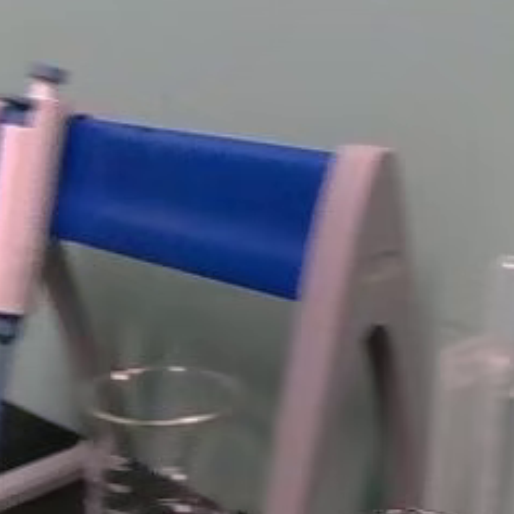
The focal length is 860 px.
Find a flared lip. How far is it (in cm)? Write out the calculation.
Location: (228, 387)
Endpoints: (85, 395), (239, 395)
Span in the image = 239 - 85 = 154 px
Actual span: about 9.0 cm
Depth = focal length * actual span / span in the image = 860 * 9.0 / 154 = 50.3 cm
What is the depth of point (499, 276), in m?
0.38
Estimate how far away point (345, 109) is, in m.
0.47
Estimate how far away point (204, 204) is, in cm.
41.7
